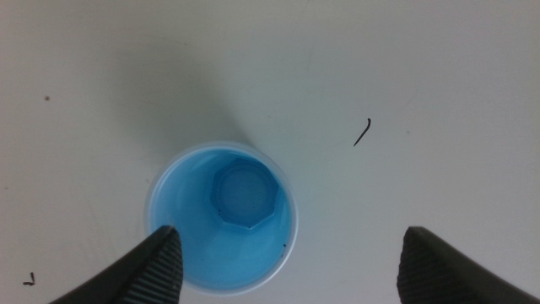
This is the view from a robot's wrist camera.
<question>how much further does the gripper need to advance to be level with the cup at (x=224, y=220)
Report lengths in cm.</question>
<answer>about 11.8 cm</answer>
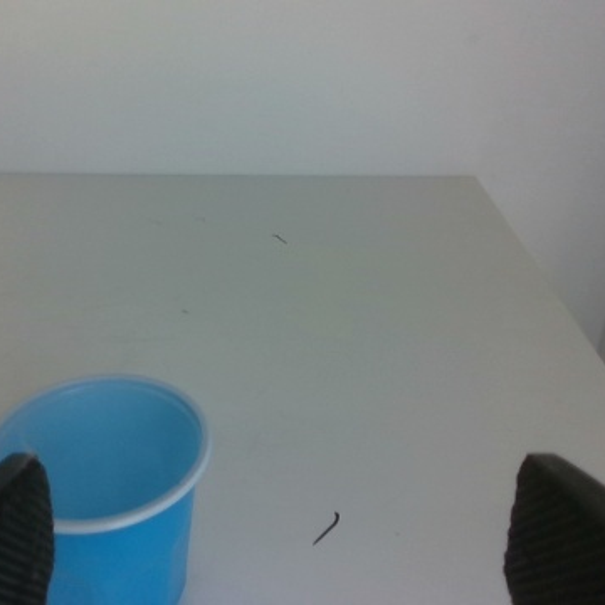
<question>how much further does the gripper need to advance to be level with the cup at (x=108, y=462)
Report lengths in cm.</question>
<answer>about 14.2 cm</answer>
